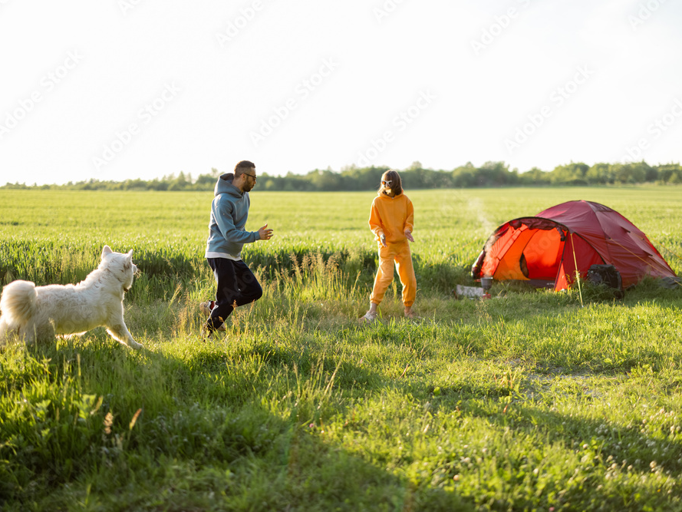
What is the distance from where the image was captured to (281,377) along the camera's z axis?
459cm

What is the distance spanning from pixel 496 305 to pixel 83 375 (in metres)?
6.59

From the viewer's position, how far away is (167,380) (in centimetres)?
429

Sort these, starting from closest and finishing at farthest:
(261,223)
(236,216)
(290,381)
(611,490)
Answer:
(611,490)
(290,381)
(236,216)
(261,223)

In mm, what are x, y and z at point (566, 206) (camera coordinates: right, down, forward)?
(5049, -1098, 10070)

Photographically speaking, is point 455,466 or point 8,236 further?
point 8,236

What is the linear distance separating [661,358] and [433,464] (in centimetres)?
389

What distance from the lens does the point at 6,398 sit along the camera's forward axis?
11.9 ft

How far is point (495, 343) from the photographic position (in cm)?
591

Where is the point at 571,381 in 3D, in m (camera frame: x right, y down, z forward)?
(2.53, 1.37, 4.94)

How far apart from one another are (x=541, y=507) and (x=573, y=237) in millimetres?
7452

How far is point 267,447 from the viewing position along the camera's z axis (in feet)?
11.2

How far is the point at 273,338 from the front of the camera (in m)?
5.51

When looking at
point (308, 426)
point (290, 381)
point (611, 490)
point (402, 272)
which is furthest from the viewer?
point (402, 272)

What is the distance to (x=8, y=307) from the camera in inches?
169

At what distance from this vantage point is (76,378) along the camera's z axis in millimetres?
4017

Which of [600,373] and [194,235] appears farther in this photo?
[194,235]

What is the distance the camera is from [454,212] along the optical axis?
3759 centimetres

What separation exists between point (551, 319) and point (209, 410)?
5.41 metres

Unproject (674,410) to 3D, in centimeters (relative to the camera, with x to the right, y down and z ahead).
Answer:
(314, 145, 424)

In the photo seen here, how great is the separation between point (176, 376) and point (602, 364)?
4.85m

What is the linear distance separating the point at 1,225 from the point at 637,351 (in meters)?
22.2

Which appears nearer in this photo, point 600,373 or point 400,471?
point 400,471
